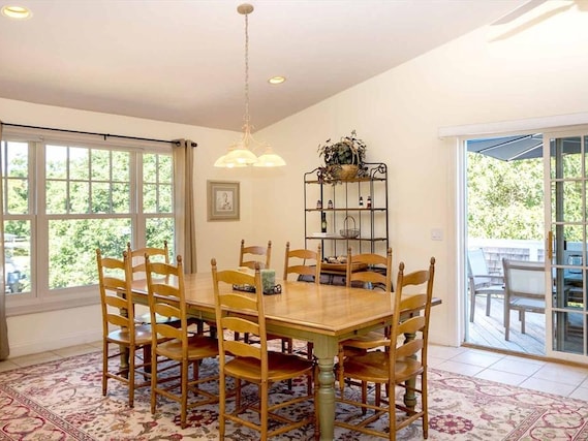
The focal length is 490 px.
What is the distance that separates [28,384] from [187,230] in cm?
228

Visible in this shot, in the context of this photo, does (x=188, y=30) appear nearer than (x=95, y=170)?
Yes

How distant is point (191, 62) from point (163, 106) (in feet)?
3.45

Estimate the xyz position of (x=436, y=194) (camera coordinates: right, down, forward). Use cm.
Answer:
(140, -25, 474)

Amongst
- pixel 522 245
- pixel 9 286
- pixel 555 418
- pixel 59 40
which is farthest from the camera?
pixel 522 245

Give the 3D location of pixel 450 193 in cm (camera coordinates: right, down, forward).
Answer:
(150, -26, 464)

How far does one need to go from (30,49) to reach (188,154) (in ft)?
7.08

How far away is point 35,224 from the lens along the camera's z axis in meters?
4.65

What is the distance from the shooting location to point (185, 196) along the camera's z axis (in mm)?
5561

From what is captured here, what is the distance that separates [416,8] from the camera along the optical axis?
375 cm

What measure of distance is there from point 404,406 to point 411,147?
2732 millimetres

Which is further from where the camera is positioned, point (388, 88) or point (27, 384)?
point (388, 88)

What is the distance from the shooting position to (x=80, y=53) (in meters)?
3.79

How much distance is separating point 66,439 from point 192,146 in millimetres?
3561

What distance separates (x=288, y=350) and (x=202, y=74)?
2.59 meters

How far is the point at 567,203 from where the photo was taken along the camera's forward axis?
4071mm

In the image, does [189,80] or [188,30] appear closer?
[188,30]

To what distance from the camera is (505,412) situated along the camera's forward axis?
3093 mm

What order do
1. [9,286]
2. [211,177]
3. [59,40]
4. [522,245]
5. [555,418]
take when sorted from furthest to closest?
[522,245] > [211,177] > [9,286] > [59,40] > [555,418]

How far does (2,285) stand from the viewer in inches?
169

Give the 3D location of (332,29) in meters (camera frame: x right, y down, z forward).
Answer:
(0.31, -1.55, 3.92)

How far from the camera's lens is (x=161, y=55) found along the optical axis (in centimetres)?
402

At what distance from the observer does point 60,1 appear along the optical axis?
10.2 feet
